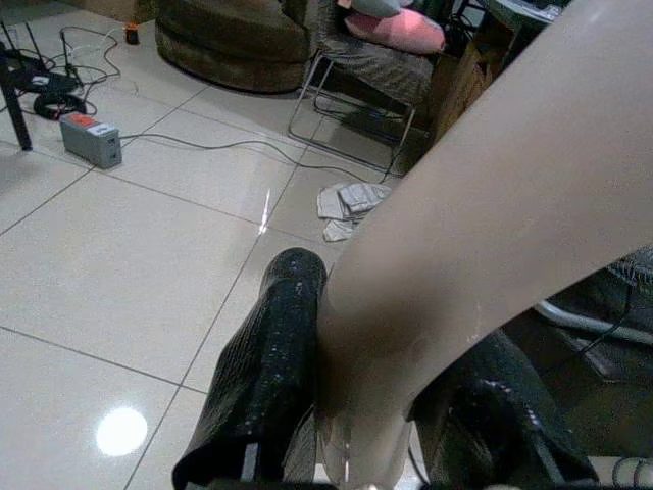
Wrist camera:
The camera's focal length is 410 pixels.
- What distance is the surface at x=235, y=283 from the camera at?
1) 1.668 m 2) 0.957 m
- 2
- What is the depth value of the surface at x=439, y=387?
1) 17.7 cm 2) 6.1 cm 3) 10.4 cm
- 2
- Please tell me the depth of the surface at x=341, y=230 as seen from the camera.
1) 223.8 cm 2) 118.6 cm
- 2
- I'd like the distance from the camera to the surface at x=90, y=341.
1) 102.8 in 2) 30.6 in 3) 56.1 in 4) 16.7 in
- 2
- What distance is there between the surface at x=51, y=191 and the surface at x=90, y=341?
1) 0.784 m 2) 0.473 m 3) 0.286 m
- 2
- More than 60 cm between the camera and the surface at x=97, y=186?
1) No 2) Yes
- 2
